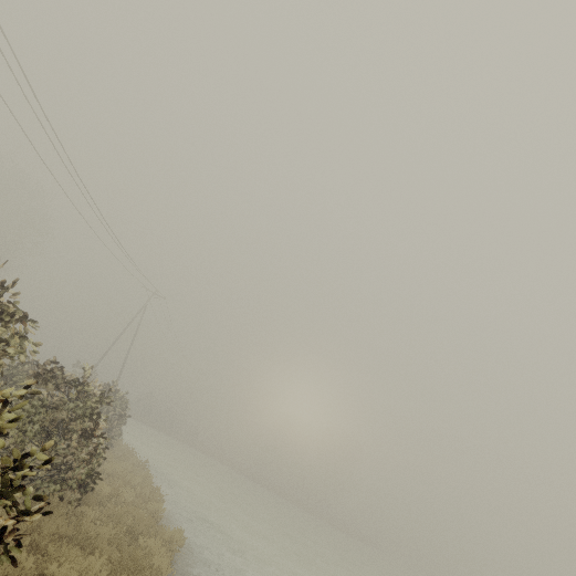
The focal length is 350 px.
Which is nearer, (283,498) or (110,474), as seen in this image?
(110,474)

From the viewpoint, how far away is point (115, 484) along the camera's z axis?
36.3 feet

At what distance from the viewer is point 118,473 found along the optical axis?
13.5m

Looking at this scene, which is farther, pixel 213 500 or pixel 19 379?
pixel 213 500

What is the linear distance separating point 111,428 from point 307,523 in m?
32.7

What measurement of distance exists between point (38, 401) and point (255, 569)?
36.7ft

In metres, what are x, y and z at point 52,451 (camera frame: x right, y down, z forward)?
(-5.22, 3.61, 7.73)

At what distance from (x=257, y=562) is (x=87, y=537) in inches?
398

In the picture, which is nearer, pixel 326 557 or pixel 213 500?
pixel 213 500

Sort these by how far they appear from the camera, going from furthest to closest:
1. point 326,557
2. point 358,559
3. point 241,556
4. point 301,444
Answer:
point 301,444 > point 358,559 > point 326,557 > point 241,556

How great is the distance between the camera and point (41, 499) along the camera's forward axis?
2.81 m

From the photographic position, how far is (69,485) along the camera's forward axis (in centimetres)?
756

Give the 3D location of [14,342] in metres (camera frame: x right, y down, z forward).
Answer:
(-4.73, 0.94, 5.98)

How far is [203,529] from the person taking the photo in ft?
48.8

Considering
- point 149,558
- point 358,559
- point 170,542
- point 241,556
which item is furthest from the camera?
point 358,559

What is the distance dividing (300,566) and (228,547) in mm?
6785

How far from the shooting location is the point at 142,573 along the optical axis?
22.7 ft
